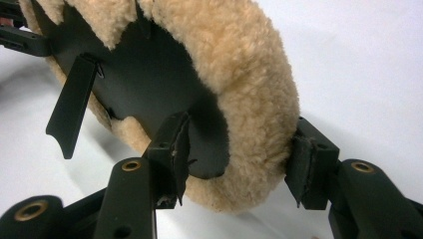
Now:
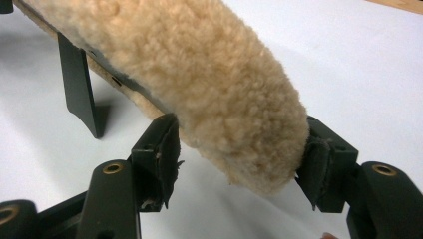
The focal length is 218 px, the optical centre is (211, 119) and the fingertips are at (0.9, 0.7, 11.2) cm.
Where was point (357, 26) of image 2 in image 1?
[377, 10]
